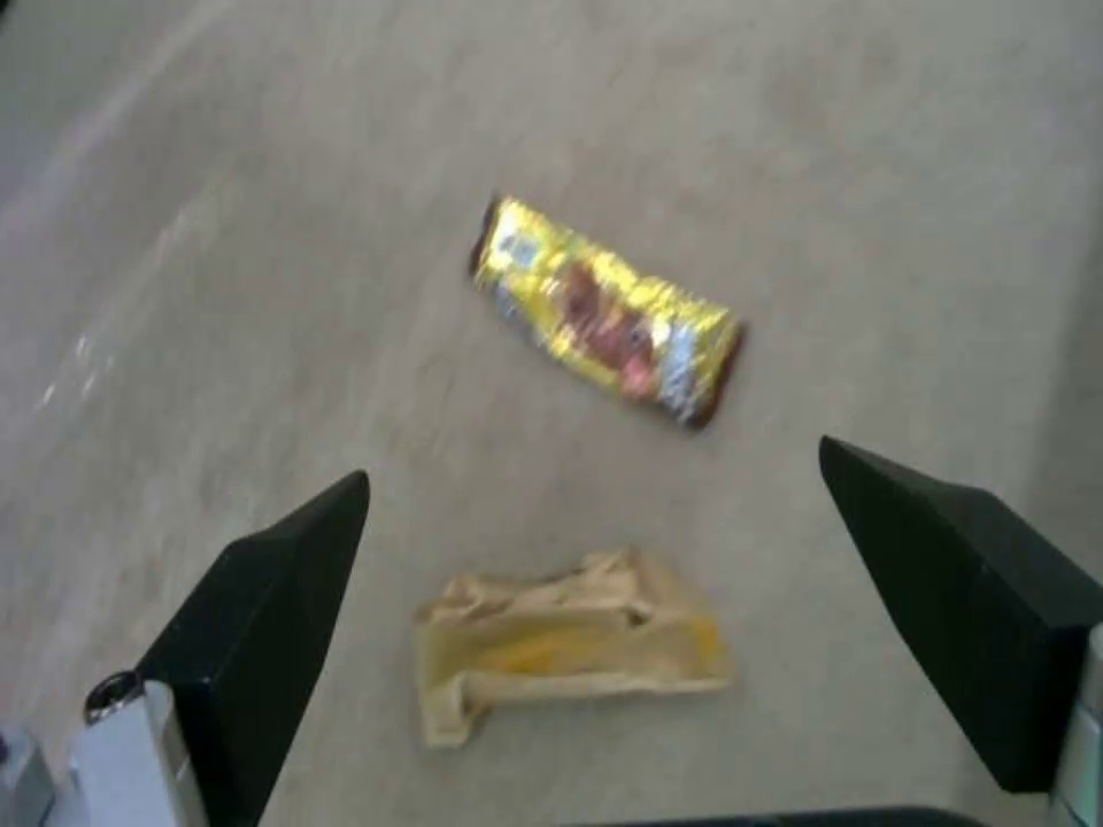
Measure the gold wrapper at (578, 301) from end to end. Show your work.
Physical size: about 20.4 cm
Edges: (474, 247), (723, 378)
Apparent size = sqrt((723 - 474)^2 + (378 - 247)^2) = 281 px
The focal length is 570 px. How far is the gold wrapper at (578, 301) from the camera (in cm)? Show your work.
Depth = focal length * physical size / apparent size = 570 * 20.4 / 281 = 41.4 cm
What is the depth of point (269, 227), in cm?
46.3
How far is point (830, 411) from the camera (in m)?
0.396
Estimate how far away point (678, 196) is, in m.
0.460
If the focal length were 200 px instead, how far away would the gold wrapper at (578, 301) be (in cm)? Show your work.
Depth = focal length * physical size / apparent size = 200 * 20.4 / 281 = 14.5 cm
